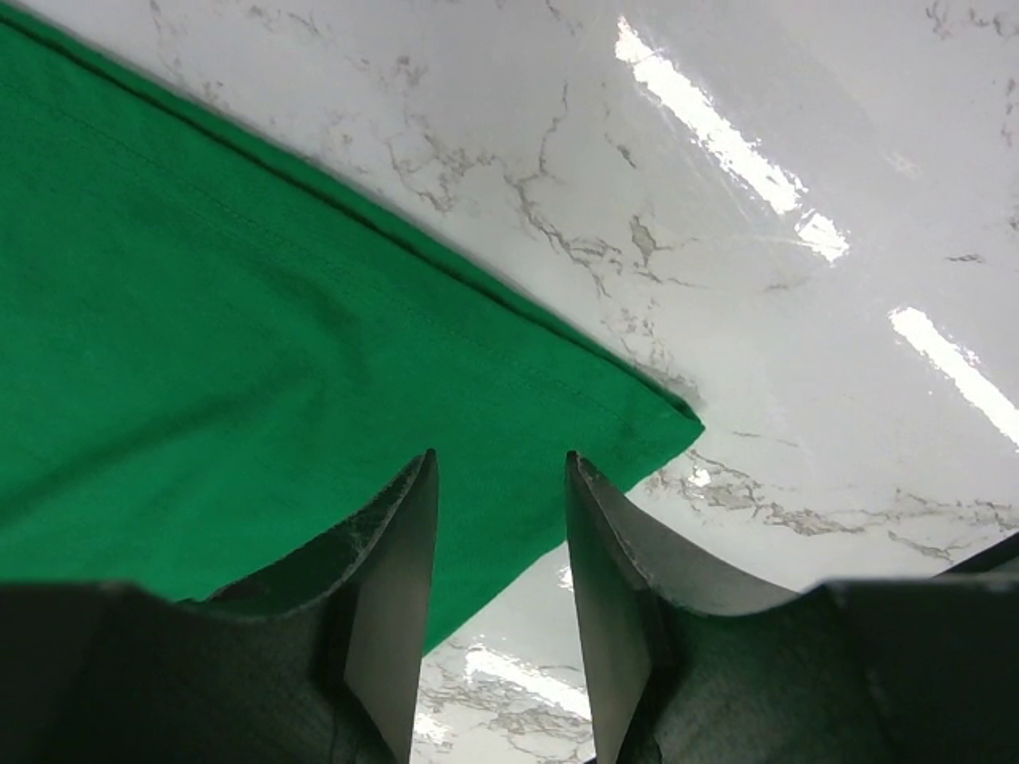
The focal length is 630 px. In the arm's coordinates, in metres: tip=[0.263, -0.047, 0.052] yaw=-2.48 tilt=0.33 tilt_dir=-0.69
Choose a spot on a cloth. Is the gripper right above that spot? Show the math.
Cloth: pixel (234, 343)
Going straight down, the gripper lands at: (509, 380)
Offset right in the image ≈ -0.081 m
Offset up in the image ≈ 0.011 m
Image right, in the arm's axes = (cos(yaw), sin(yaw)) = (cos(-2.48), sin(-2.48)) = (-0.789, -0.614)
Image up, in the arm's axes = (-sin(yaw), cos(yaw)) = (0.614, -0.789)
Move = offset right * image right + offset up * image up = -0.081 * (-0.789, -0.614) + 0.011 * (0.614, -0.789) = (0.071, 0.041) m
Goal = tip + move = (0.263, -0.047) + (0.071, 0.041) = (0.334, -0.006) m
Length of the move = sqrt(0.071^2 + 0.041^2) = 0.082 m
Lined up (within 0.02 m)? 0.082 >= 0.02, so no
